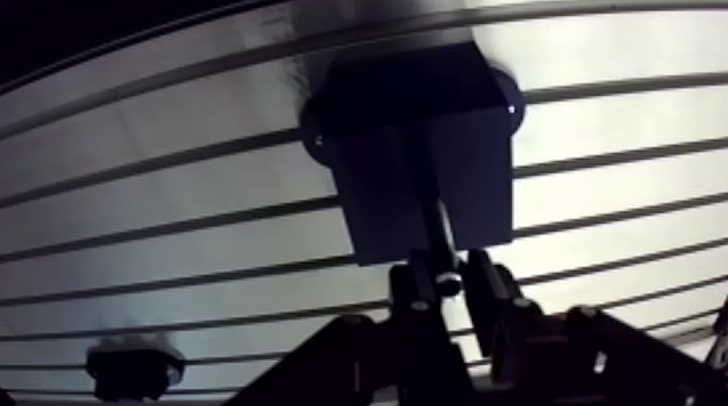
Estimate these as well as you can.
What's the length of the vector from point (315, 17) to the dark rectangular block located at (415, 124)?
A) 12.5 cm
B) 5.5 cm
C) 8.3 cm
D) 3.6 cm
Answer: C
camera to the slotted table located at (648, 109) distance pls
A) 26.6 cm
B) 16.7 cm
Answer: A
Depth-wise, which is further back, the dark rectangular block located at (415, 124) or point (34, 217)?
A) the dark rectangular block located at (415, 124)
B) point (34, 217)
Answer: B
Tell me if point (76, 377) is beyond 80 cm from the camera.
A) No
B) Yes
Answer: A
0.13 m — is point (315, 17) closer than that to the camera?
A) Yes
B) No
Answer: B
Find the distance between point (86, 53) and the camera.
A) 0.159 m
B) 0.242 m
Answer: B
